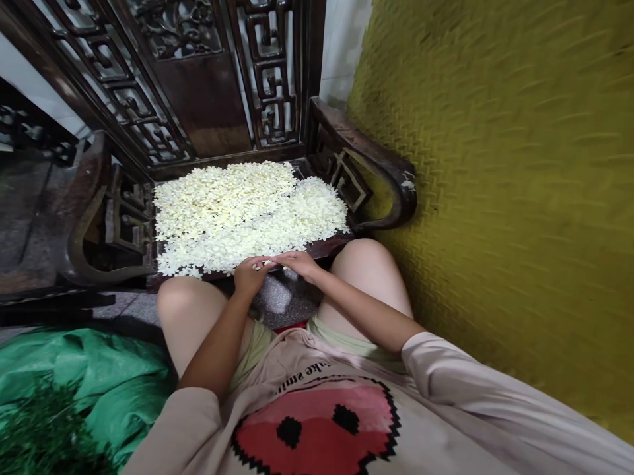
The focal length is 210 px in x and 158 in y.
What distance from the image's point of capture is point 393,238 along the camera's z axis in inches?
21.10

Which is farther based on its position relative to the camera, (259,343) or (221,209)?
(221,209)

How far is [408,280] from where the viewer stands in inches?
20.69

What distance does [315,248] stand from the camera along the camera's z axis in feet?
1.938

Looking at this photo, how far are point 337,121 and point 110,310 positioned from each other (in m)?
1.183

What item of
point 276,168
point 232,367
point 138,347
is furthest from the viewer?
point 276,168

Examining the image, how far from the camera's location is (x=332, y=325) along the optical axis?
1.382ft

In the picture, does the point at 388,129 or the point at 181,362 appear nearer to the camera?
the point at 181,362

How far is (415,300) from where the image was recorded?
51.7 cm

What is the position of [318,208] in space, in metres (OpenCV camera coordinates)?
(0.001, -0.106, 0.588)

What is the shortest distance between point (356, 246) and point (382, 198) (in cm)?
19.1

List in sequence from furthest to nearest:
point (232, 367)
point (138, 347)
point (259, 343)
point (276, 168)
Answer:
1. point (276, 168)
2. point (138, 347)
3. point (259, 343)
4. point (232, 367)

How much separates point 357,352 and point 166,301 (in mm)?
360

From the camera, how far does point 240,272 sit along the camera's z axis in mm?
400

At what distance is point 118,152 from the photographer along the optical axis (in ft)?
1.551

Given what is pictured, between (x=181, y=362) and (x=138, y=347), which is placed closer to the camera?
(x=181, y=362)

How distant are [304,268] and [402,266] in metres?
0.245

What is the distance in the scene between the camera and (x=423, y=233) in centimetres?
43.1

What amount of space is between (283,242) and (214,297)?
0.252 meters

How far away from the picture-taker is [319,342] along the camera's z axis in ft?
1.281

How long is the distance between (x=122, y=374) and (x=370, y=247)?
623mm

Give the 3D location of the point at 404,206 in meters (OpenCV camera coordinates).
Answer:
(0.149, -0.072, 0.405)

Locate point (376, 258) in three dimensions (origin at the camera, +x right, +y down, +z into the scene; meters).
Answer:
(0.116, 0.055, 0.453)
